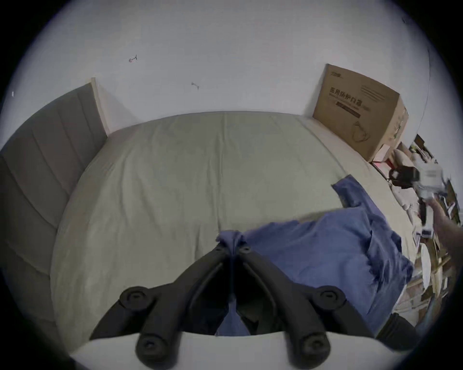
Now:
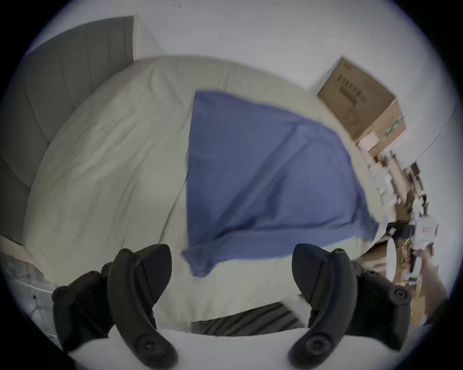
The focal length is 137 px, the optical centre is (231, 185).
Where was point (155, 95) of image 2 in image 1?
[132, 227]
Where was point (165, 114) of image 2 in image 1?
[157, 273]
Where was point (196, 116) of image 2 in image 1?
hidden
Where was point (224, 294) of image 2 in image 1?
out of view
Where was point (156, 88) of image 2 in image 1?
[130, 209]
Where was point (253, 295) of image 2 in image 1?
out of view
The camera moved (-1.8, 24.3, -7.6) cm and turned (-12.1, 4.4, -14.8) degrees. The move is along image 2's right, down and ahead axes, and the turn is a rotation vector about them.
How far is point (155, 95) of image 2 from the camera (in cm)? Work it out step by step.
Same point in image 1: (132, 227)
Lens distortion: too large to triangulate
Estimated depth ≈ 30.0 cm
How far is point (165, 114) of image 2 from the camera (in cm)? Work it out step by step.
Same point in image 1: (157, 273)
Lens distortion: too large to triangulate
Estimated depth ≈ 27.3 cm
